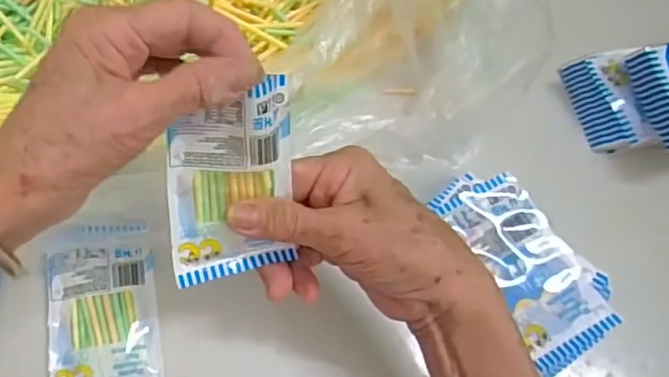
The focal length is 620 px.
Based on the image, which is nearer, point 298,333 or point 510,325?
point 510,325

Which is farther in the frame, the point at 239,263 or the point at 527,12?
the point at 527,12

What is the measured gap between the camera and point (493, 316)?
303 mm

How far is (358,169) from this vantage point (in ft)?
1.006

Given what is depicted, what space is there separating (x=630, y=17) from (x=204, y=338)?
17.93 inches

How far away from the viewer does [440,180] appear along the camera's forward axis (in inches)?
16.46

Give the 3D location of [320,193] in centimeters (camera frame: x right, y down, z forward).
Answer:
(-0.8, 0.2, 31.0)

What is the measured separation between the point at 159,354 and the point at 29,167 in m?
0.182

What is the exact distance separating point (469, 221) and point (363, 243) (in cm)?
13.1

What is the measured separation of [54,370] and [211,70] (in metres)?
0.215

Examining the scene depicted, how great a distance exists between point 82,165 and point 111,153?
0.012 m

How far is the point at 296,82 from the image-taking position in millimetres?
396

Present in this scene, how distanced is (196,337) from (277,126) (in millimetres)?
154

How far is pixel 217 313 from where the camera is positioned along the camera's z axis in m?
0.380

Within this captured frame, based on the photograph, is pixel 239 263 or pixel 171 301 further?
pixel 171 301

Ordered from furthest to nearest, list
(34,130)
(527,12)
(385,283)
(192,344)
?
(527,12) > (192,344) > (385,283) > (34,130)

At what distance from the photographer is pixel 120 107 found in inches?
8.86

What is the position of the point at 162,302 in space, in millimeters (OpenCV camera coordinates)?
(-107, 70, 372)

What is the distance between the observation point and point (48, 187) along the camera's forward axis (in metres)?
0.216

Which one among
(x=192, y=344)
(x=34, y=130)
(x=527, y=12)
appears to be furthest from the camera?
(x=527, y=12)

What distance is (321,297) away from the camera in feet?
1.289

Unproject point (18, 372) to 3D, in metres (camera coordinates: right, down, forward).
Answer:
(-0.185, 0.108, 0.342)

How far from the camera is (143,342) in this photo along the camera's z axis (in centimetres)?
36.0
